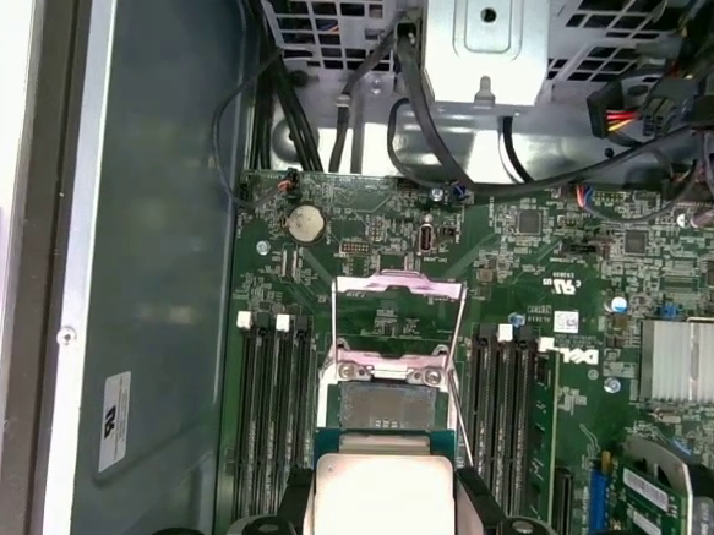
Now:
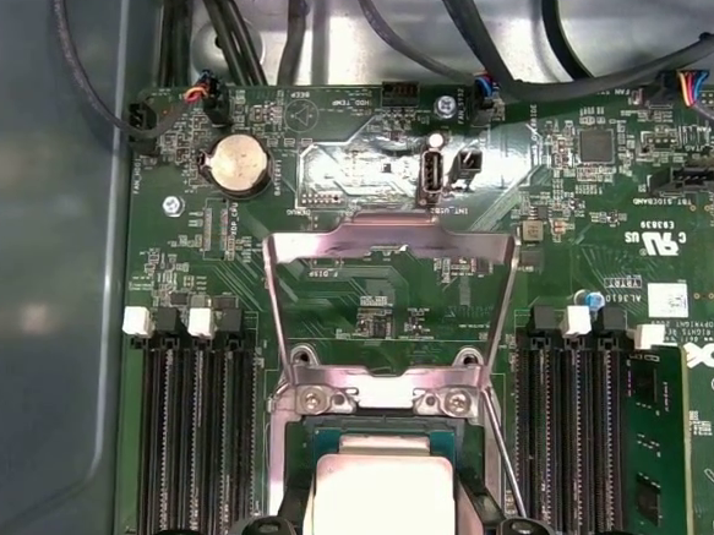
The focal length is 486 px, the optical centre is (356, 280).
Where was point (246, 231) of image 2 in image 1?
[308, 266]
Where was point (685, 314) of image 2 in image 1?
[576, 330]
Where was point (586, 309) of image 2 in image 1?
[510, 326]
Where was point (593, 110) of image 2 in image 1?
[529, 200]
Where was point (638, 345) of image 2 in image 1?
[539, 349]
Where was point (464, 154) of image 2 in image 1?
[445, 228]
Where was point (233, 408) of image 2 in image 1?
[296, 374]
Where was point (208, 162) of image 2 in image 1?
[288, 223]
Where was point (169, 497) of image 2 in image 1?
[255, 426]
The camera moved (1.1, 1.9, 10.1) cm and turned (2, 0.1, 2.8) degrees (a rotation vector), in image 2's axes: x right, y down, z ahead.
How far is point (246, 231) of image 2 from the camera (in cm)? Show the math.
In image 1: (308, 266)
Lens distortion: small
Without the rotation = (308, 266) rotated by (-2, -0.1, -2.8) degrees = (307, 285)
Shift in x = 307 − 246 = 61 px
Pixels from centre = 307 − 356 = -49 px
Depth = (focal length × move right − pixels from centre × move ahead) / shift = (486 × 1.1 − (-49) × 10.1) / 61 = (534.6 − (-494.9)) / 61 = 1029.5 / 61 = 16.9 cm
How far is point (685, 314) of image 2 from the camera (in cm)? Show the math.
In image 1: (576, 330)
Lens distortion: small
Without the rotation = (576, 330) rotated by (-2, -0.1, -2.8) degrees = (578, 336)
Shift in x = 578 − 685 = -107 px
Pixels from centre = 578 − 356 = 222 px
Depth = (focal length × move right − pixels from centre × move ahead) / shift = (486 × 1.1 − 222 × 10.1) / (-107) = (534.6 − 2242.2) / (-107) = -1707.6 / (-107) = 16.0 cm
